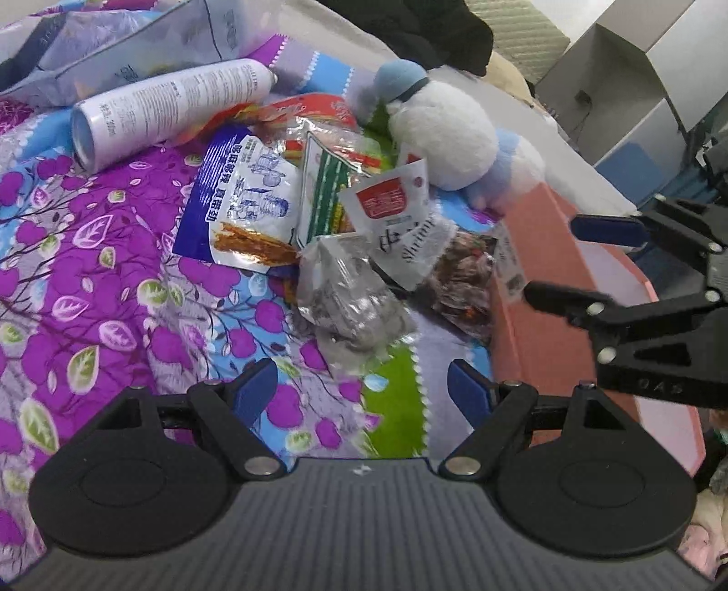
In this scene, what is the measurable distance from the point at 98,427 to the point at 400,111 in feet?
1.290

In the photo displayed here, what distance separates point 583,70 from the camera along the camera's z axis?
1485 mm

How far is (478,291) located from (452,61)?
0.718 m

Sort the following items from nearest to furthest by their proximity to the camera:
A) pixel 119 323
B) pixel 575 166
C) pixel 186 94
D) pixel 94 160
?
pixel 119 323
pixel 94 160
pixel 186 94
pixel 575 166

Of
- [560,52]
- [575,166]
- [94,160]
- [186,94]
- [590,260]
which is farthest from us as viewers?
[560,52]

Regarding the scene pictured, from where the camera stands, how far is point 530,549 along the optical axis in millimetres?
36

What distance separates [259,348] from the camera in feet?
0.645

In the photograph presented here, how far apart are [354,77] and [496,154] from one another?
0.205 m

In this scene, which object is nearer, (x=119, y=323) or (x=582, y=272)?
(x=119, y=323)

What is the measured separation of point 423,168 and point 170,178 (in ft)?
0.633

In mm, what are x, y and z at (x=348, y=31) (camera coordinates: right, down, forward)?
(-25, -411, 437)

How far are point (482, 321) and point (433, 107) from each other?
0.784 ft

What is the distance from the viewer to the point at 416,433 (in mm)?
212

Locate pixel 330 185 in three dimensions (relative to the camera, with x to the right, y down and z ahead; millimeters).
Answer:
(-26, -77, 253)

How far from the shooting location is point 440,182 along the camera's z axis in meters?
0.386

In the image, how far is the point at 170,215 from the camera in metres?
0.209

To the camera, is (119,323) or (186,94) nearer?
(119,323)

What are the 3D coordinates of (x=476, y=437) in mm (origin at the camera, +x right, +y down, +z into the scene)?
(26, 35, 70)

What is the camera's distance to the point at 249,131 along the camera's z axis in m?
0.237

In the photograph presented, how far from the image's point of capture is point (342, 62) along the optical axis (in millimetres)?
380

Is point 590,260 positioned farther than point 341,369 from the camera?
Yes

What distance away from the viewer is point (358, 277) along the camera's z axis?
0.232m

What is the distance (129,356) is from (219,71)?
255mm
